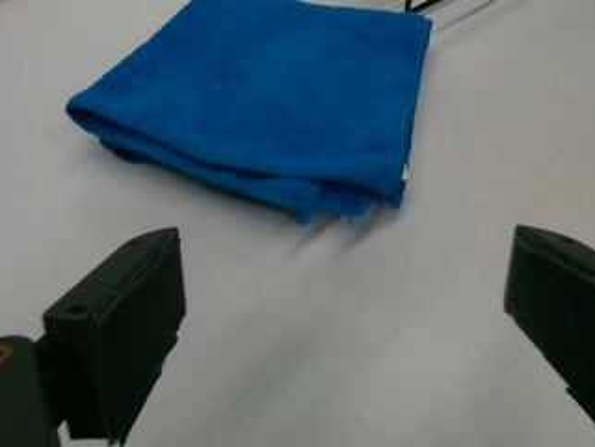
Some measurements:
Tell me which of the spot at pixel (512,278) and the spot at pixel (90,224) is more distant from the lens. Reply in plain English. -> Checking the spot at pixel (512,278) against the spot at pixel (90,224), the farther from the camera turns out to be the spot at pixel (90,224).
How far away does the spot at pixel (389,410) sit from the point where this was shot? [mm] No need to be exact. Reply in plain English. -> In camera coordinates, the spot at pixel (389,410) has a depth of 147 millimetres.
From the camera's point of view, how much farther is the spot at pixel (508,172) than the spot at pixel (458,395)? [mm] No need to be exact. Reply in plain English. -> The front-to-back separation from the spot at pixel (458,395) back to the spot at pixel (508,172) is 61 millimetres.
For this image, determine the depth of the spot at pixel (95,220). [mm] No need to be exact. Reply in plain English. -> Measured from the camera, the spot at pixel (95,220) is 190 millimetres away.
How much distance separates the camera from the spot at pixel (402,382)? [mm] No need to be exact. Reply in plain English. -> In camera coordinates, the spot at pixel (402,382) has a depth of 153 millimetres.
dist the spot at pixel (90,224) to the spot at pixel (458,395)? [mm] No need to be exact. Reply in plain English. -> The estimated distance from the spot at pixel (458,395) to the spot at pixel (90,224) is 174 millimetres.
Any idea how far the spot at pixel (95,220) is from the spot at pixel (508,172)? [mm] No need to be exact. Reply in plain English. -> The spot at pixel (508,172) lies at a distance from the spot at pixel (95,220) of about 209 millimetres.
